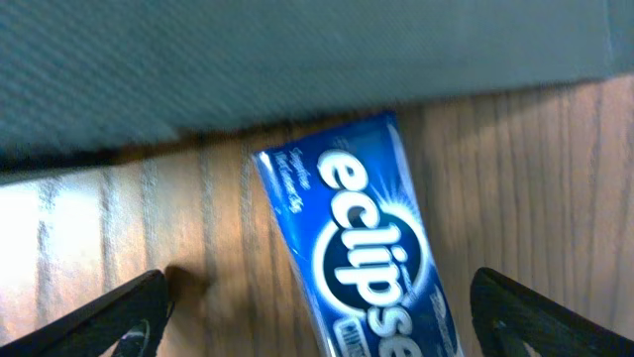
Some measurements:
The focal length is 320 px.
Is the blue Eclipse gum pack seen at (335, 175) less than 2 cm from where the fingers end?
No.

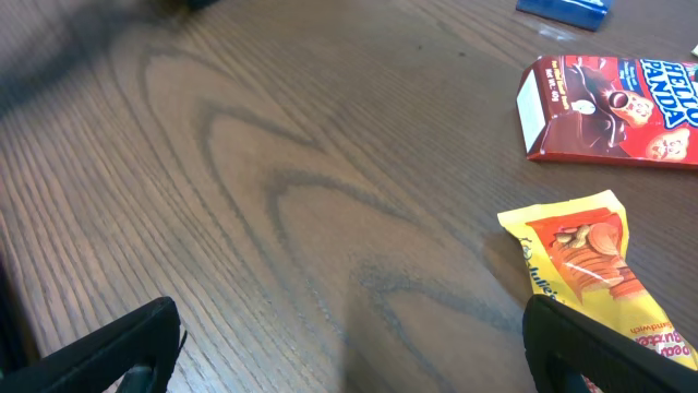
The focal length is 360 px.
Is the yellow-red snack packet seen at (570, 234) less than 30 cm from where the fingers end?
Yes.

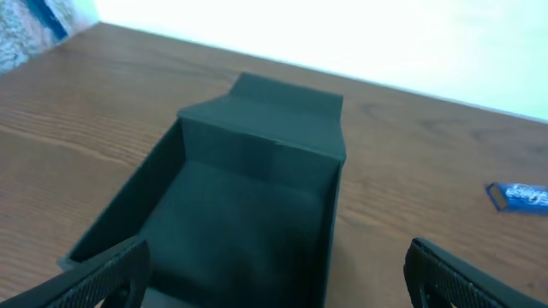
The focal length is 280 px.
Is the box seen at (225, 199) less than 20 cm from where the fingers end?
No.

